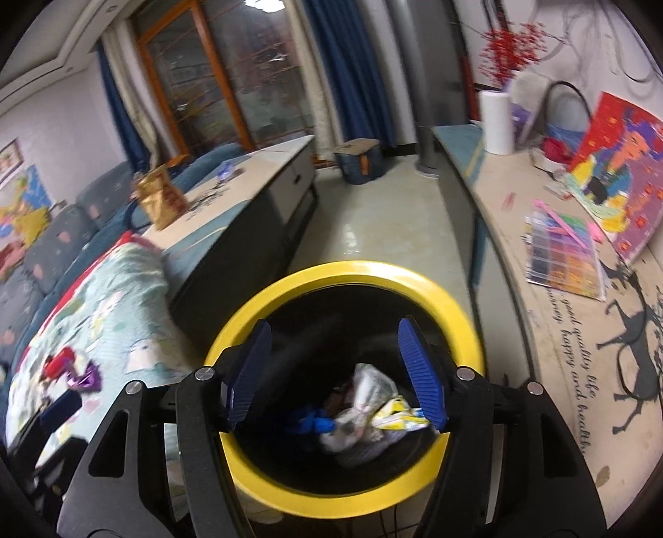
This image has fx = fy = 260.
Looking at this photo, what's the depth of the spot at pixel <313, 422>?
About 0.29 meters
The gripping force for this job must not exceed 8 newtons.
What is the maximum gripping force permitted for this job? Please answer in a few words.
8 newtons
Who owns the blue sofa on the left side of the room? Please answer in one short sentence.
The owner of the sofa cannot be determined from the photo.
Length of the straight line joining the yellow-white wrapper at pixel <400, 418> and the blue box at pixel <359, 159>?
About 1.50 meters
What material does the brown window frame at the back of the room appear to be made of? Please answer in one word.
Wood
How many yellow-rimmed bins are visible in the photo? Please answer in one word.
One
